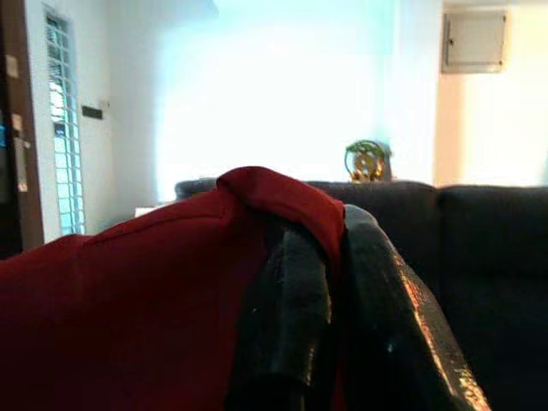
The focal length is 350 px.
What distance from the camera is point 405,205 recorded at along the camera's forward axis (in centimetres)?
80.9

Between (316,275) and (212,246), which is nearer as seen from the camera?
(316,275)

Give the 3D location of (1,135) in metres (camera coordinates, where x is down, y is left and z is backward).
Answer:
(-0.183, 0.764, -0.967)

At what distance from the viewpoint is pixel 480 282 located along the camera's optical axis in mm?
791

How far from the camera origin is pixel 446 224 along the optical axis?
811 millimetres

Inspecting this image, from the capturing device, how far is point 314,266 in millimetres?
61

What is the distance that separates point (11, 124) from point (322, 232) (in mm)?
1207

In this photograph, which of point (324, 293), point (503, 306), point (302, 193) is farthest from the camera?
point (503, 306)

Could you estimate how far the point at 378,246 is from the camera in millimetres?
66

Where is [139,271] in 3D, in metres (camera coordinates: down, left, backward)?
(0.019, 0.037, -0.094)

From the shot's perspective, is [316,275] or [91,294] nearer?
[316,275]

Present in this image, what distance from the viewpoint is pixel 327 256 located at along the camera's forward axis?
0.065m

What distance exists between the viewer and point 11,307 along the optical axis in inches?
3.89

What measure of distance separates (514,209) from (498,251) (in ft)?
0.335

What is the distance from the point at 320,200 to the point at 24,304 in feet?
0.292

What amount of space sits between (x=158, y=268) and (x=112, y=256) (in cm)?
1.5

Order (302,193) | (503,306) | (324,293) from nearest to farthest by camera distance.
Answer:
(324,293), (302,193), (503,306)

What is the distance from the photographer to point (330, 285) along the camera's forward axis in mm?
61

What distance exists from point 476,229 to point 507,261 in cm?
9.7

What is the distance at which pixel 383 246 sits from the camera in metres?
0.066

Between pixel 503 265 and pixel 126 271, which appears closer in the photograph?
pixel 126 271

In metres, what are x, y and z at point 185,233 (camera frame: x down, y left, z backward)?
(0.009, 0.024, -0.093)
